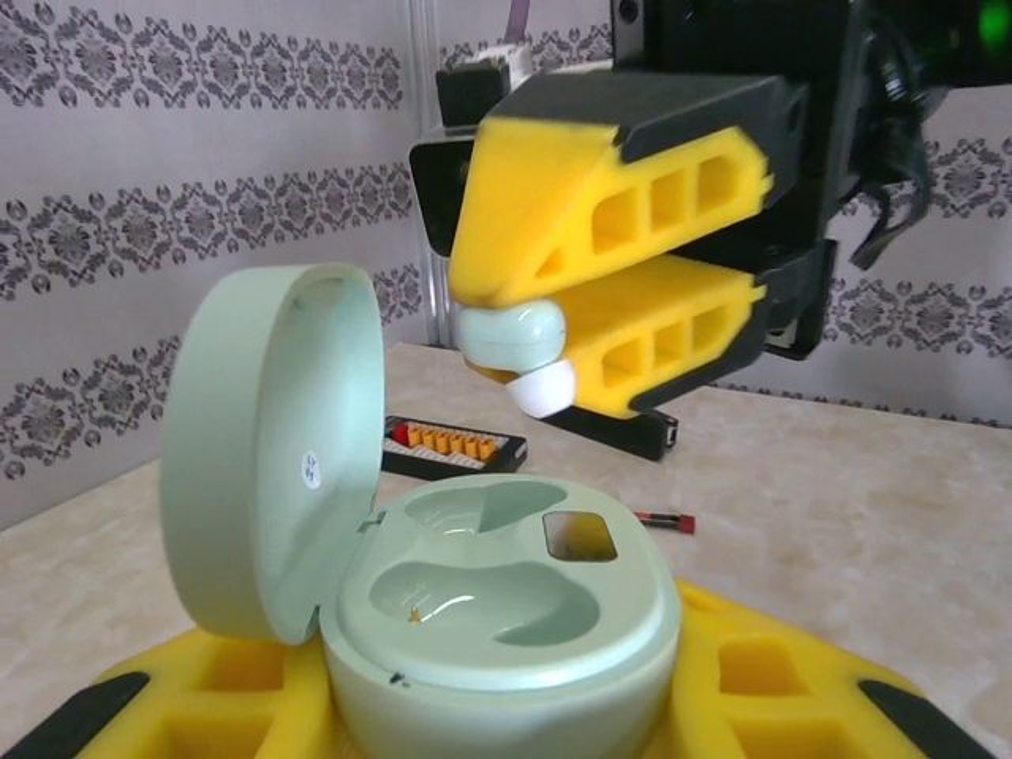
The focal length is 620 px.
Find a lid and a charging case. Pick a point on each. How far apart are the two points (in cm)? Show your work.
Lid: at (272, 434), depth ≈ 7.2 cm
Charging case: at (497, 612), depth ≈ 6.7 cm
Difference in the image plane ≈ 3.2 cm
Depth difference = 7.2 − 6.7 = 0.5 cm
Total distance = √(difference in the image plane² + depth difference²) = √(3.2² + 0.5²) = 3.2 cm
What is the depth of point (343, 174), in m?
0.734
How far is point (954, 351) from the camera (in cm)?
61.3
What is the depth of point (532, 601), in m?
0.068
